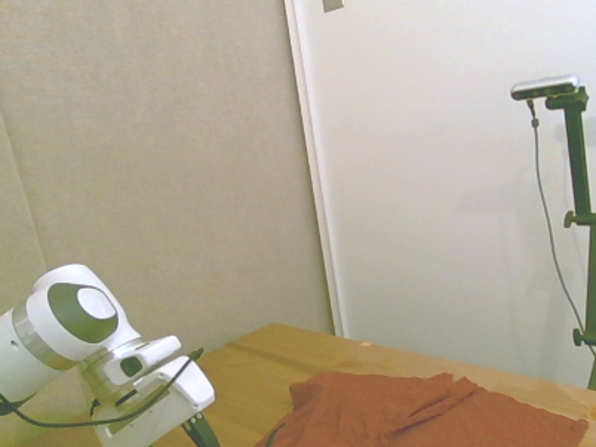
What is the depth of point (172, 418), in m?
0.723
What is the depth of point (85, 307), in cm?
66.2
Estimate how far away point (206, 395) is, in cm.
71.6
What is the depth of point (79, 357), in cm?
66.6
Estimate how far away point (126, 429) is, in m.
0.763
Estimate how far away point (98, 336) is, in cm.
66.9
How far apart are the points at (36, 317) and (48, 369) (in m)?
0.062
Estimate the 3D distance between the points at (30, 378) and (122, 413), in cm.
14.6
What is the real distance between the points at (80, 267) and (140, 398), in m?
0.189
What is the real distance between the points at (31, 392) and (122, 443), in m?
0.151
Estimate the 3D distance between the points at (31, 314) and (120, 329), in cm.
12.4
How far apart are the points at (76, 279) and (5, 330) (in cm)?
11.1
